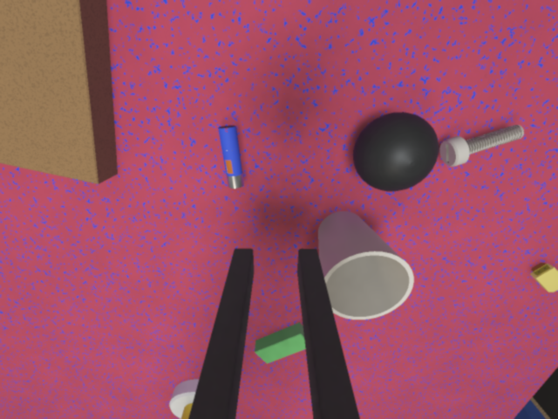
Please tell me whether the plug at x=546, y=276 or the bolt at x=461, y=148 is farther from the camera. The plug, I'd say.
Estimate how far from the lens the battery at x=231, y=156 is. Its depth is about 0.189 m.
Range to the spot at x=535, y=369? Depth: 0.352 m.
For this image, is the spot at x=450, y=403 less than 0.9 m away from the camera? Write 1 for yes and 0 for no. 1
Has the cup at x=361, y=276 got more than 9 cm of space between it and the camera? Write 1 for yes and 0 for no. 1
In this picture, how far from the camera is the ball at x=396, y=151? Maybe 0.148 m.
